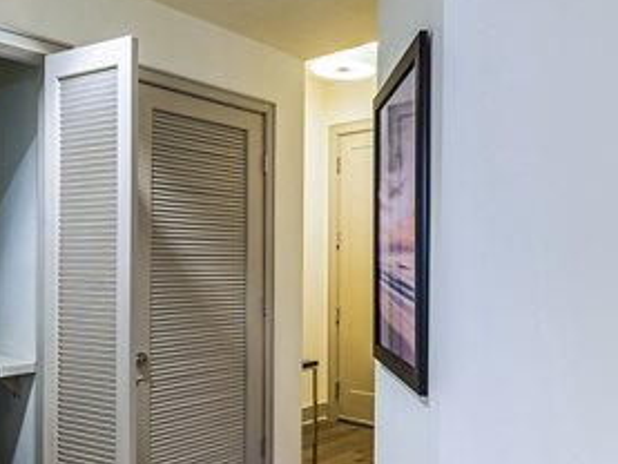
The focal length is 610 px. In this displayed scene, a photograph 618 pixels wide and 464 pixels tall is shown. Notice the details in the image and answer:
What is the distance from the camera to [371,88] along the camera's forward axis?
16.3 ft

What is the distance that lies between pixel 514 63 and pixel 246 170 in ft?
6.71

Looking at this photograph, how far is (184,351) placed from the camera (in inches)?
113

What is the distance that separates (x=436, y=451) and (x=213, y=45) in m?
2.33

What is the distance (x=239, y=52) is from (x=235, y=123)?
35 centimetres

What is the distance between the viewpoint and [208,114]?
301 cm

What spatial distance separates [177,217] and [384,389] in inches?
55.2

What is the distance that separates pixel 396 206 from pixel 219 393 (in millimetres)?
1716

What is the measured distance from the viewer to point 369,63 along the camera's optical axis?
4.37m

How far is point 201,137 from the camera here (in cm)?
299

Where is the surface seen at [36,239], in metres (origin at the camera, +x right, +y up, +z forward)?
(-1.07, -0.04, 2.44)

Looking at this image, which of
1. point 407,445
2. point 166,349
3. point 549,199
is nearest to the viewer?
point 549,199

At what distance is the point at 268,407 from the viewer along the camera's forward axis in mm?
3192

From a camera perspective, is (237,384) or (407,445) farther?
(237,384)

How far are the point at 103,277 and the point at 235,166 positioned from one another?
1139 millimetres

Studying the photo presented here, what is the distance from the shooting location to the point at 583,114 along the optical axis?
119 centimetres

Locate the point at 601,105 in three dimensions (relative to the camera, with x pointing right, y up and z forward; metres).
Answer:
(0.56, 0.24, 1.17)

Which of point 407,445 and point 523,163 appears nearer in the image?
point 523,163

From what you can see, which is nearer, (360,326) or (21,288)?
(21,288)

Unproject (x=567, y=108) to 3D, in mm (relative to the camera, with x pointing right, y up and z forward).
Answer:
(508, 239, 1206)

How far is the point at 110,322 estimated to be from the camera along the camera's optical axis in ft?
7.00

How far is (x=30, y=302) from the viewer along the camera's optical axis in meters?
2.57

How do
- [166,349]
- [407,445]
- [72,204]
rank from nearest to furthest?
1. [407,445]
2. [72,204]
3. [166,349]
